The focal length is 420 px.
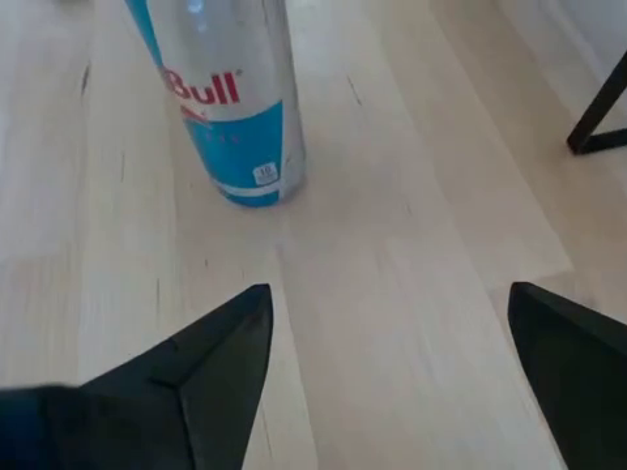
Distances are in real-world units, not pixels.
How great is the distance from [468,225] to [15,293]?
222 mm

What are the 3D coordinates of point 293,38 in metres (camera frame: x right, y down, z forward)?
(-0.013, -0.133, 0.290)

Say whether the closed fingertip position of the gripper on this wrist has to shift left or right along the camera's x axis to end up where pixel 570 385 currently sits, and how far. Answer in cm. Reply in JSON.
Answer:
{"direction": "right", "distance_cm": 2.9}

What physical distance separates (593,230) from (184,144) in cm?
22.7

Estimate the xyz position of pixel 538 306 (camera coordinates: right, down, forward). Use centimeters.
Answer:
(4.8, 1.5, 8.8)

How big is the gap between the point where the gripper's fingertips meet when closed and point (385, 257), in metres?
0.101

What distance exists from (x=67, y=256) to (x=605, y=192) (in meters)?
0.280

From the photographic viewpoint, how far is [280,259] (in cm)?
21.1

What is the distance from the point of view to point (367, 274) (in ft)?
0.669

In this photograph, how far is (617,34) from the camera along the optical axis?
0.275 metres

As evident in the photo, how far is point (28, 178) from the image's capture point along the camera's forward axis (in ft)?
0.805

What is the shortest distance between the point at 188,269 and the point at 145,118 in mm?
107

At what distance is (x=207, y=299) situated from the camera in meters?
0.204

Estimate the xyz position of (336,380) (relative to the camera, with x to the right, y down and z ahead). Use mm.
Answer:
(10, 62, 182)

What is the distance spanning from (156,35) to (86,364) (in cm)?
13.9

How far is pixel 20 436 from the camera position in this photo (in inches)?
1.53

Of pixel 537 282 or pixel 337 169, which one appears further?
pixel 337 169

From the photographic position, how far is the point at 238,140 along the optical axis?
181mm

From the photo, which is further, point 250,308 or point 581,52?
point 581,52

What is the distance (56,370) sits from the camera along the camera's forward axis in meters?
0.193

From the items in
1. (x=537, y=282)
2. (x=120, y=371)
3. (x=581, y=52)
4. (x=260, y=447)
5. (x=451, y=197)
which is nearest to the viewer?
(x=120, y=371)

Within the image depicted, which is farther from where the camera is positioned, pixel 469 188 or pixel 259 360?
pixel 469 188

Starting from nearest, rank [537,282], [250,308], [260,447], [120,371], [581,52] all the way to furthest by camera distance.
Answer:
[120,371], [250,308], [260,447], [537,282], [581,52]

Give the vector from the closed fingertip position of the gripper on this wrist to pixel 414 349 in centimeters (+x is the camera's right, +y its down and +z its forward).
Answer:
(2.5, 3.2, 7.7)

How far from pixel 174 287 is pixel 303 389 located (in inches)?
3.08

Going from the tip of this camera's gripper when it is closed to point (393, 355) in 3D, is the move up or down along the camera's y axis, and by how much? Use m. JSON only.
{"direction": "down", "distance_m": 0.035}

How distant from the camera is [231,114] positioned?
0.552 feet
